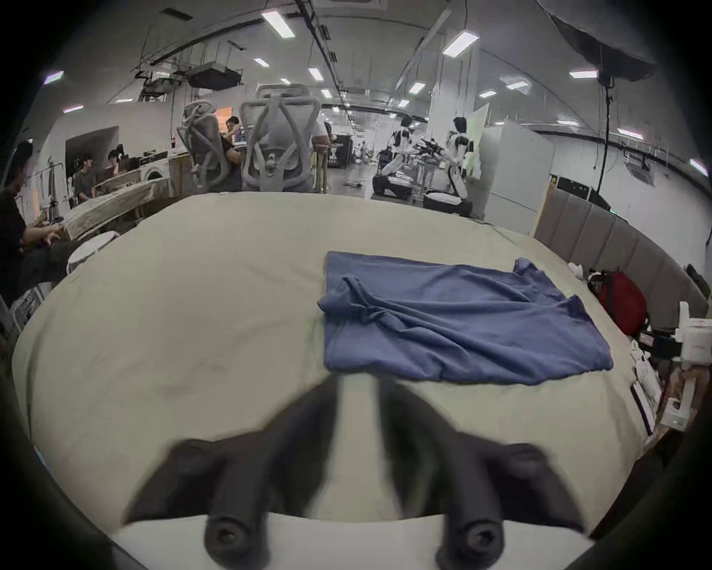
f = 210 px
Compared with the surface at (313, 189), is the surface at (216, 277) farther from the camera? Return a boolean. false
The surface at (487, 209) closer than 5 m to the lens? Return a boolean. true
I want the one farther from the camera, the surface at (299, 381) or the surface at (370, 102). the surface at (370, 102)
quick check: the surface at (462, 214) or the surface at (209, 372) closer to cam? the surface at (209, 372)
